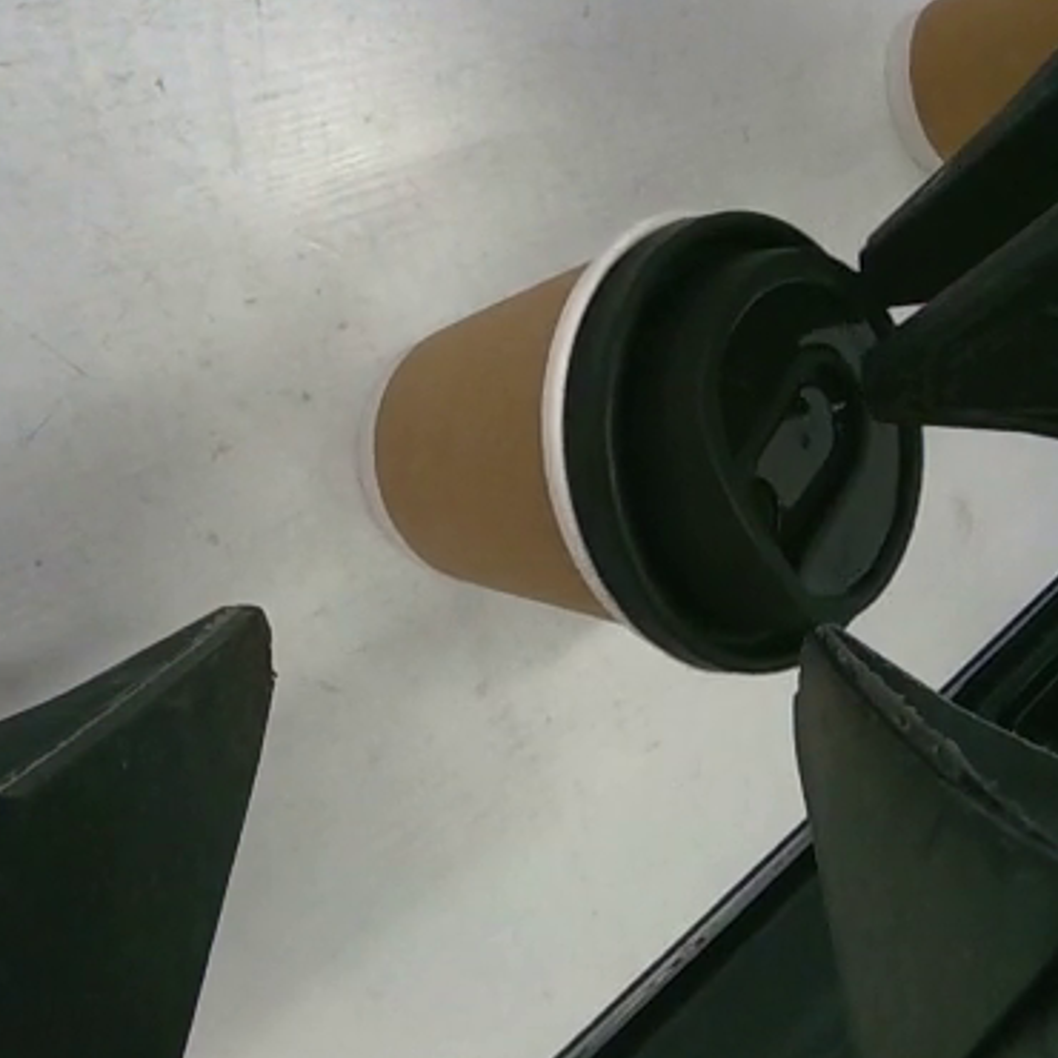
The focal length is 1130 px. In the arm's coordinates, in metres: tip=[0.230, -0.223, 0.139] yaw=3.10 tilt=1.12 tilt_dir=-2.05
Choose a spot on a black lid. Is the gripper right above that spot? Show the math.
Black lid: at (747, 498)
Spot straight below the gripper: (174, 618)
Gap right in the image ≈ 0.052 m
Gap up in the image ≈ 0.023 m
Image right, in the arm's axes = (cos(yaw), sin(yaw)) = (cos(3.10), sin(3.10)) = (-0.999, 0.042)
Image up, in the arm's axes = (-sin(yaw), cos(yaw)) = (-0.042, -0.999)
Move = gap right × image right + gap up × image up = 0.052 × (-0.999, 0.042) + 0.023 × (-0.042, -0.999) = (-0.053, -0.021) m
New position = tip + move = (0.230, -0.223) + (-0.053, -0.021) = (0.177, -0.244) m
Distance to move = √((-0.053)² + (-0.021)²) = 0.057 m
Lined up (within 0.02 m)? 0.057 ≥ 0.02, so no
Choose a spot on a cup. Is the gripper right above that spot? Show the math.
Cup: at (639, 444)
Spot straight below the gripper: (174, 618)
Gap right in the image ≈ 0.038 m
Gap up in the image ≈ 0.032 m
Image right, in the arm's axes = (cos(yaw), sin(yaw)) = (cos(3.10), sin(3.10)) = (-0.999, 0.042)
Image up, in the arm's axes = (-sin(yaw), cos(yaw)) = (-0.042, -0.999)
Move = gap right × image right + gap up × image up = 0.038 × (-0.999, 0.042) + 0.032 × (-0.042, -0.999) = (-0.039, -0.030) m
New position = tip + move = (0.230, -0.223) + (-0.039, -0.030) = (0.191, -0.253) m
Distance to move = √((-0.039)² + (-0.030)²) = 0.049 m
Lined up (within 0.02 m)? 0.049 ≥ 0.02, so no
